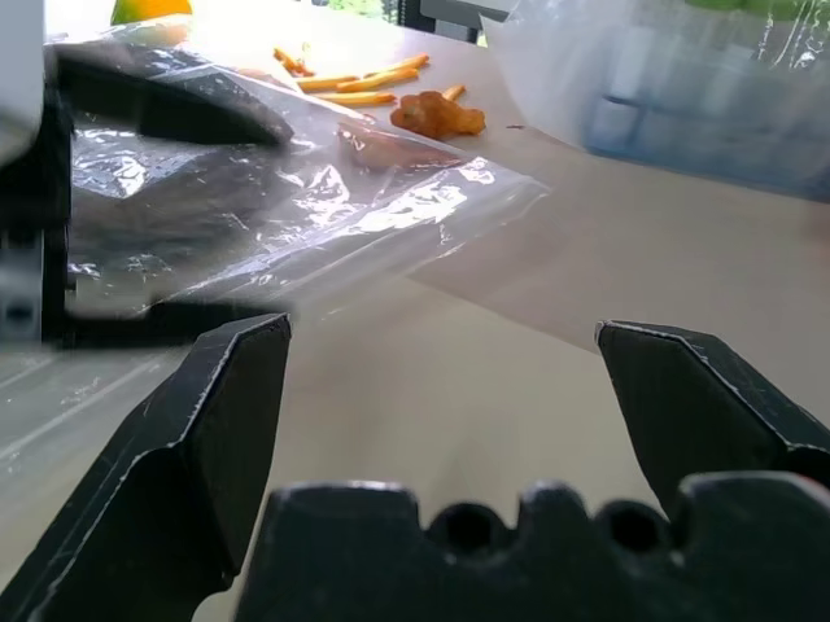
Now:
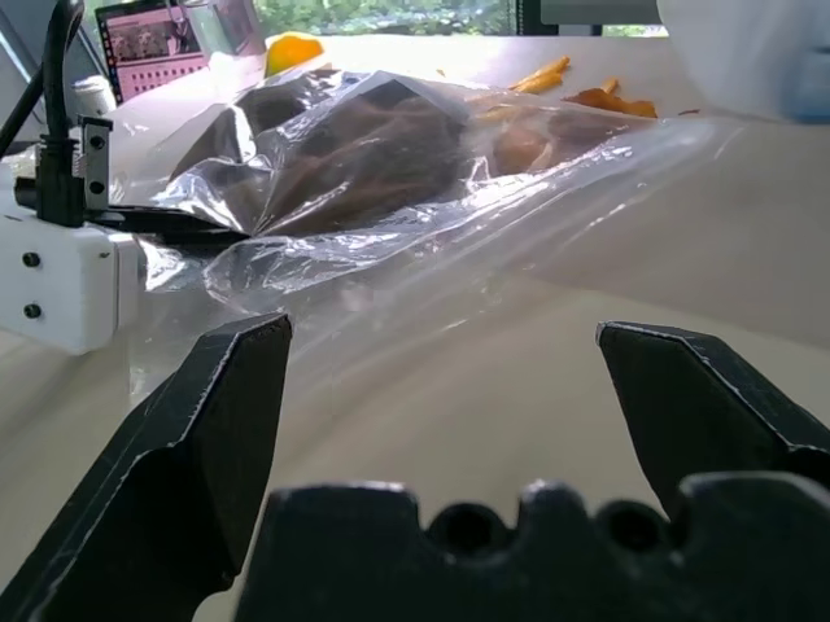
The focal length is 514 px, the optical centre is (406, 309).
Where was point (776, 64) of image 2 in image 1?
[578, 102]
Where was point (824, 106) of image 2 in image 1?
[610, 145]
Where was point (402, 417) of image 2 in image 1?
hidden
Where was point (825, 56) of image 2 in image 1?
[611, 104]
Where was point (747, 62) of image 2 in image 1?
[559, 96]
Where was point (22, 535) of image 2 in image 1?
out of view
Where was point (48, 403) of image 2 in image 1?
out of view
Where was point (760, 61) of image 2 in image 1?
[568, 97]
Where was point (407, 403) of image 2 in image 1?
hidden
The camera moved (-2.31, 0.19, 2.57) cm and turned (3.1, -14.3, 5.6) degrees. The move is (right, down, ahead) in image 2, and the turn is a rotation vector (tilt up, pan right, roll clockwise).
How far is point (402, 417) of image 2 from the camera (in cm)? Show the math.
Match in image 1: hidden, so can't triangulate
Depth ~ 18.8 cm
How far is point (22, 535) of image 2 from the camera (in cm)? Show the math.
Match in image 1: out of view, so can't triangulate
Depth ~ 18.9 cm
